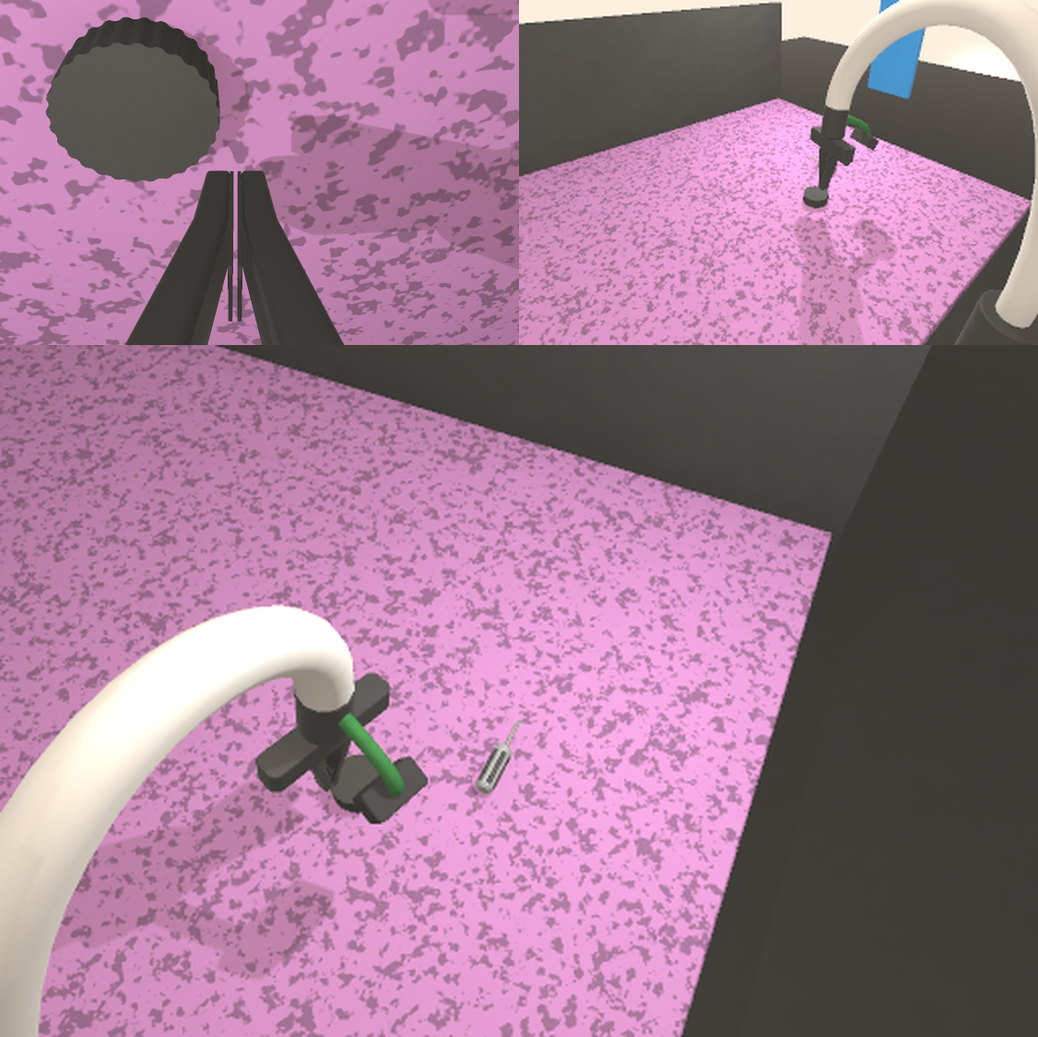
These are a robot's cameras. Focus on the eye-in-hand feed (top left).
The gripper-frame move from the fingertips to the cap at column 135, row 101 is 33 millimetres to the left, 15 millimetres up and 31 millimetres forward.
